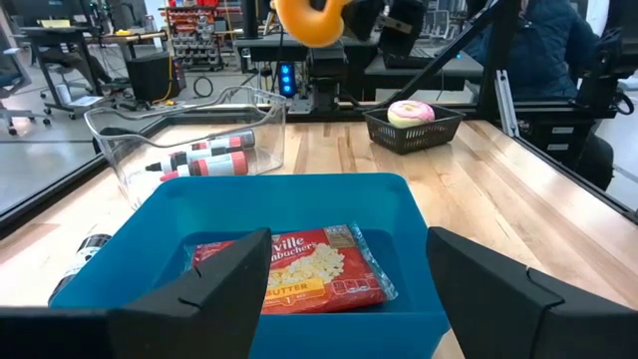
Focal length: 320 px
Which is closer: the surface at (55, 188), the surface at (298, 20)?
The nearer one is the surface at (298, 20).

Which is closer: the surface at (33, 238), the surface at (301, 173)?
The nearer one is the surface at (33, 238).

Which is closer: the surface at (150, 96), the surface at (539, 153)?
The nearer one is the surface at (539, 153).

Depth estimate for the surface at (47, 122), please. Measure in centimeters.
Close to 356.0 cm.

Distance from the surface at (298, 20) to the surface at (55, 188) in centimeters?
Approximately 41.4 cm.

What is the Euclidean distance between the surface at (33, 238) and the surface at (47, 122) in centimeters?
About 426.4 cm apart.

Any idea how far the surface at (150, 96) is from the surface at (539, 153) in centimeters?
About 444.1 cm apart.

